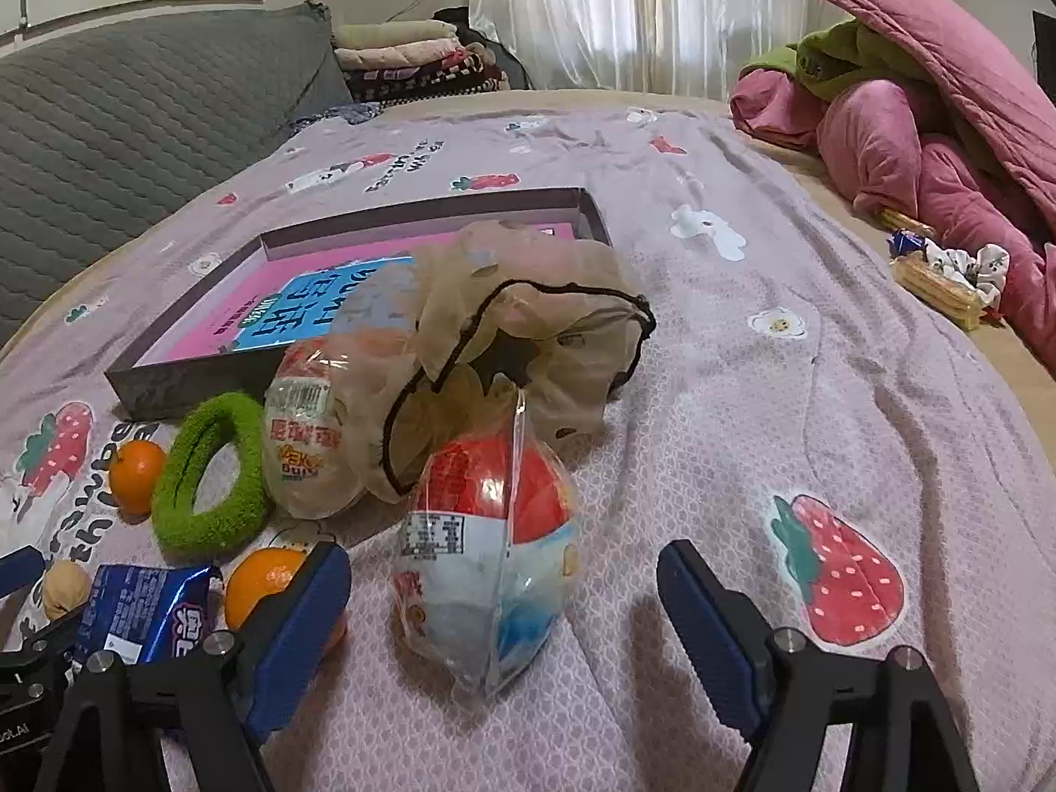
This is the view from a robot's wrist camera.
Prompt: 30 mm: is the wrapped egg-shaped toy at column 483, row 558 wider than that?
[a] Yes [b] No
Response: a

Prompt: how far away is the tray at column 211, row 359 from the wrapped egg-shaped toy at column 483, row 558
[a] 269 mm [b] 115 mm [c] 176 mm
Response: c

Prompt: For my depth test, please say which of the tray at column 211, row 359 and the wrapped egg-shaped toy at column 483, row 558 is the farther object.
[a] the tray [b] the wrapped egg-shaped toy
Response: a

